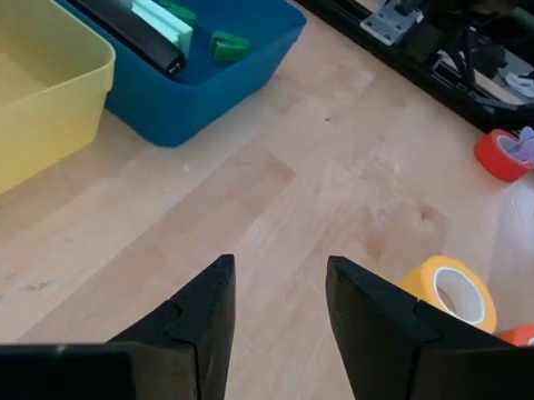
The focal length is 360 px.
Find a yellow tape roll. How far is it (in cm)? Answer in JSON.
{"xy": [444, 276], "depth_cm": 26.5}
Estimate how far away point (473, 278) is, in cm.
26.8
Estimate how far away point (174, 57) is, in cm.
27.3
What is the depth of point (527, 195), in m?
0.41
